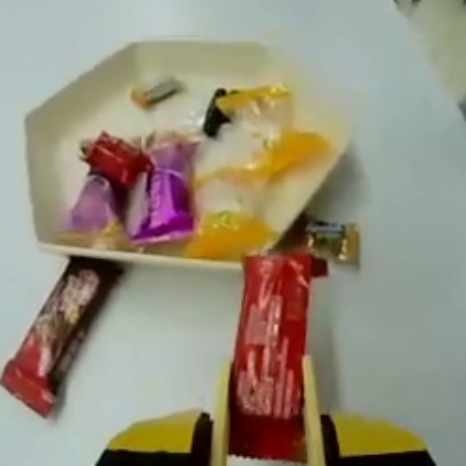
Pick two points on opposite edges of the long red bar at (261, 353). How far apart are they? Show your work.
Real size ≈ 2.5 cm
Endpoints: (235, 351), (302, 358)
Size in the image = √((302 − 235)² + (358 − 351)²) = 67 px
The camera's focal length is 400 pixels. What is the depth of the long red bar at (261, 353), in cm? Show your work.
Depth = focal length × real size / size in the image = 400 × 2.5 / 67 = 14.9 cm
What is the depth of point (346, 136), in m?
0.240
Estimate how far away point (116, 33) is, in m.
0.356
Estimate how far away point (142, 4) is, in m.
0.392
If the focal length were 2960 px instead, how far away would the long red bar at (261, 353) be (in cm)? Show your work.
Depth = focal length × real size / size in the image = 2960 × 2.5 / 67 = 110.4 cm
